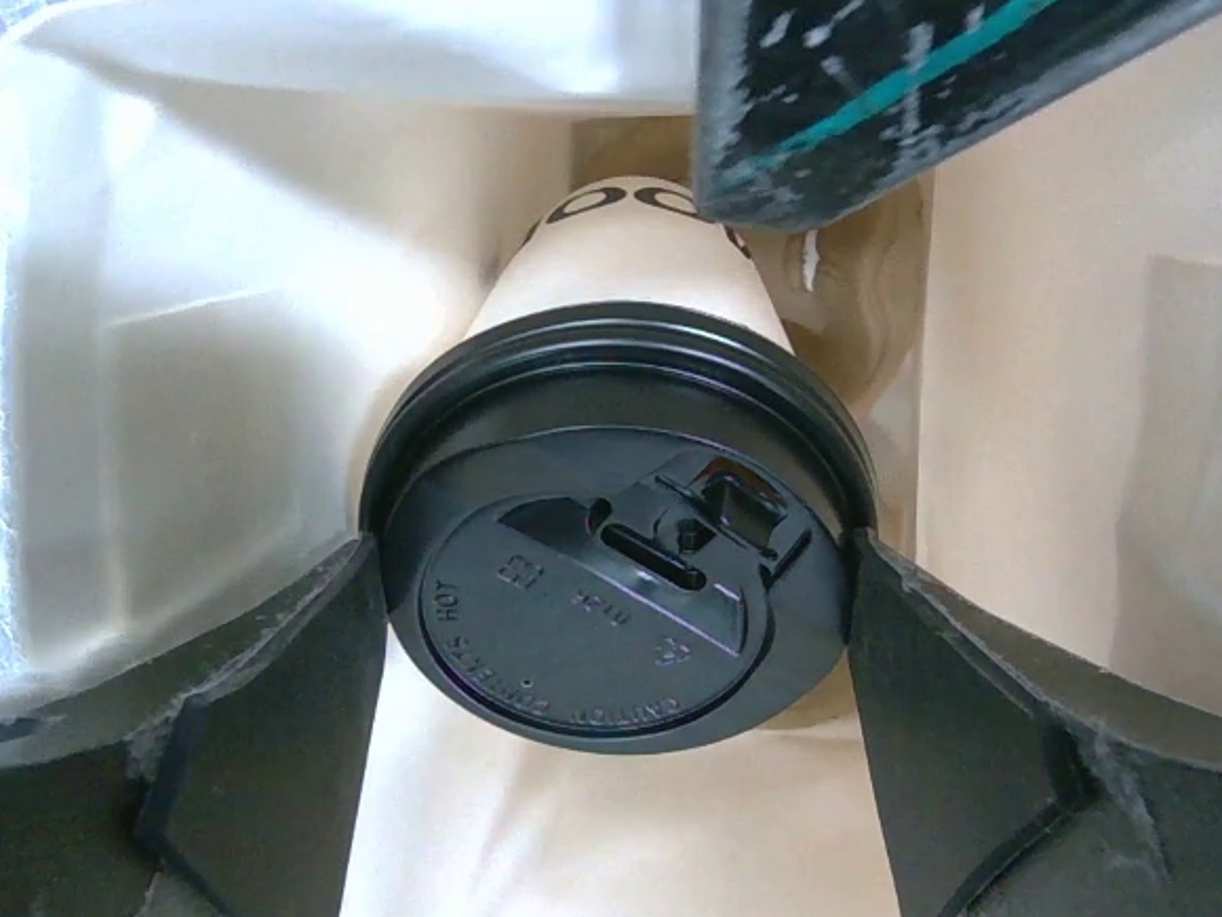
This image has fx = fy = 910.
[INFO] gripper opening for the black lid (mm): 73
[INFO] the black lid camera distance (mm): 127
